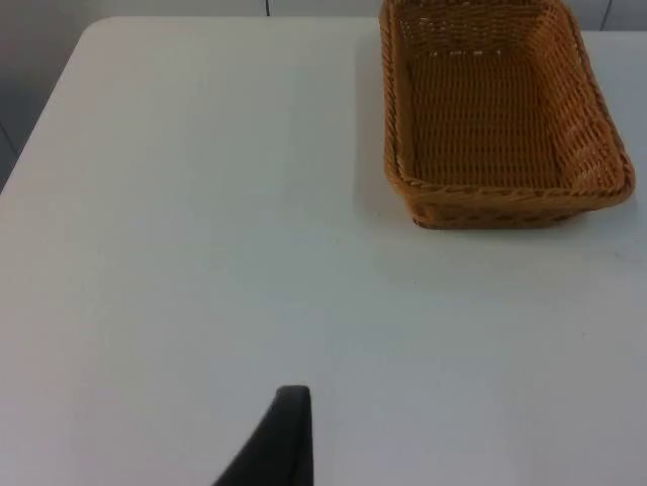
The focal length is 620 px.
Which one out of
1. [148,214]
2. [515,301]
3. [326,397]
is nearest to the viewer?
[326,397]

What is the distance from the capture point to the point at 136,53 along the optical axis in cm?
72.0

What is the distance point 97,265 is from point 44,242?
56mm

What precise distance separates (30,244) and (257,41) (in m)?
0.361

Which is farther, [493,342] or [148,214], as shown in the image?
[148,214]

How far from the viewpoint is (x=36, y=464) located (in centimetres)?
40.5

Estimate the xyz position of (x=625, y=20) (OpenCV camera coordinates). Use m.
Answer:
(0.363, -0.284, 0.762)

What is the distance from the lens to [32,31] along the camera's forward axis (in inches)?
31.97

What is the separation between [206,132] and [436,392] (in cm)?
35.1

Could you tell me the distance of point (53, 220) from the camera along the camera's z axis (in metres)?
0.546

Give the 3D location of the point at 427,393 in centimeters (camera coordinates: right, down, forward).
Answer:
(7.0, 9.8, 43.6)

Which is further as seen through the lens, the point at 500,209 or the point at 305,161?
the point at 305,161

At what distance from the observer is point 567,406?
430 mm

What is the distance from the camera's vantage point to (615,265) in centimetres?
50.8

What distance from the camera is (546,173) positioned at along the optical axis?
573 millimetres

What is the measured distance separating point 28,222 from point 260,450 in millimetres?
495

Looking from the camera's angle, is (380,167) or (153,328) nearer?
(153,328)

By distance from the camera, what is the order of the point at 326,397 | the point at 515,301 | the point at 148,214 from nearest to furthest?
the point at 326,397 → the point at 515,301 → the point at 148,214

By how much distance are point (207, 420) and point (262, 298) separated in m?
0.107

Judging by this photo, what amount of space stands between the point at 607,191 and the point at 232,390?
0.316 m

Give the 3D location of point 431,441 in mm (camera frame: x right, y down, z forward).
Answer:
(69, 124, 413)

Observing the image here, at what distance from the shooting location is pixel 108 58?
2.336ft

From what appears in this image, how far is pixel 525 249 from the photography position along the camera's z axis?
520 mm
